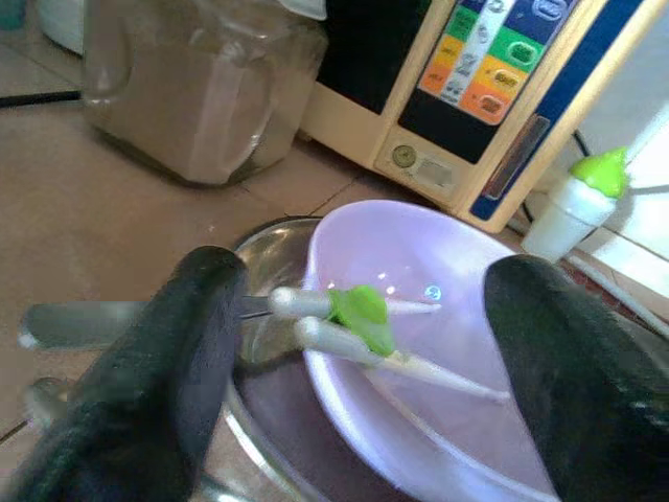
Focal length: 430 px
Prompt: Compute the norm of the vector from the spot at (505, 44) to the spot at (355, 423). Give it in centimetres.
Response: about 27.8 centimetres

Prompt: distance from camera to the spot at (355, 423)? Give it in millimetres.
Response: about 126 millimetres

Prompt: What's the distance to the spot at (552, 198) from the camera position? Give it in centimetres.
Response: about 38.4 centimetres

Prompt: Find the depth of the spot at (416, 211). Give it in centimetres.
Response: about 21.4 centimetres

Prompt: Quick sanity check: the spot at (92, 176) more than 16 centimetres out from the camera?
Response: yes

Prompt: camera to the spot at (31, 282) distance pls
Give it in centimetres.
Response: about 17.4 centimetres

